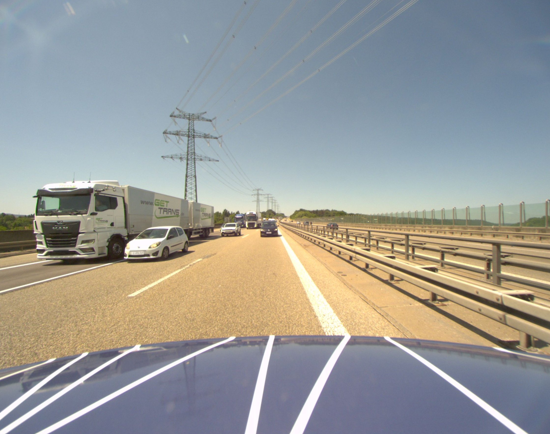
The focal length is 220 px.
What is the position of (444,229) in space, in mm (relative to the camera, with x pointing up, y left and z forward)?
(-1729, -23799, 31674)

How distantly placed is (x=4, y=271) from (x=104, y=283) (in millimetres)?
6131

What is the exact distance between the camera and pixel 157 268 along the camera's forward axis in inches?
338

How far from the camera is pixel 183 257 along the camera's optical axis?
36.3 ft

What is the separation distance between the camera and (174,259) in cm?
1051

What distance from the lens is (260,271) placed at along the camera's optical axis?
7550 millimetres

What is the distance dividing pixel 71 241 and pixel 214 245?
8.59m

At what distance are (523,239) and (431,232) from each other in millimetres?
11754

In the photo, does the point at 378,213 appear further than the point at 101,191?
Yes

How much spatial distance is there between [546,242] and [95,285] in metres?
30.9

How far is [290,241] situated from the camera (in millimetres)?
18110

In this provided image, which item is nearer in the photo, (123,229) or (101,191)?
(101,191)

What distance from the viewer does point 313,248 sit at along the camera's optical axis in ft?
40.9

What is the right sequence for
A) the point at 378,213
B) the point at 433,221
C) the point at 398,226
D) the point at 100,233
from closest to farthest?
1. the point at 100,233
2. the point at 433,221
3. the point at 398,226
4. the point at 378,213

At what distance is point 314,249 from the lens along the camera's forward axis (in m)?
12.2

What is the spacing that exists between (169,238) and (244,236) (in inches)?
578

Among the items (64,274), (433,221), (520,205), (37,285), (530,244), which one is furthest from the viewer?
(433,221)

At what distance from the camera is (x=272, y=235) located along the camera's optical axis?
2168 centimetres

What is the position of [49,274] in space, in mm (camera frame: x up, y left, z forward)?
(-2104, 8192, 7950)

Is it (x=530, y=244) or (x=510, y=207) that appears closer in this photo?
(x=530, y=244)

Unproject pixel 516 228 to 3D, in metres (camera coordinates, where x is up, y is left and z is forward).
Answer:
(-1.19, -24.02, 22.51)

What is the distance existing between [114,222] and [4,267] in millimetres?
5048

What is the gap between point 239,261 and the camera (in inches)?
369
